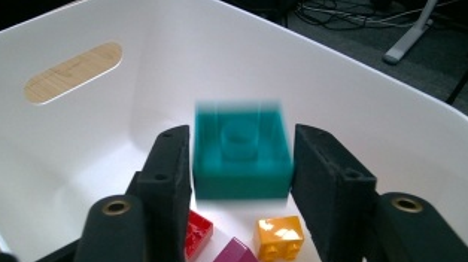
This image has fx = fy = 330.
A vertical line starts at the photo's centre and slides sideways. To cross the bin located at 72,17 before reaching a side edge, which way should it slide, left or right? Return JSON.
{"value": "left"}
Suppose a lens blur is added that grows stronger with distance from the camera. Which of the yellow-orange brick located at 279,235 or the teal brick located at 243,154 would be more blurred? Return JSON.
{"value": "the yellow-orange brick"}
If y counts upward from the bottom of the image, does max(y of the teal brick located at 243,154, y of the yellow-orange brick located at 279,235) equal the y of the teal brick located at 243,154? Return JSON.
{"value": "yes"}
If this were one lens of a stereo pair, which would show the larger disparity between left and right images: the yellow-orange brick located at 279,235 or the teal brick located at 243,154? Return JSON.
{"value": "the teal brick"}
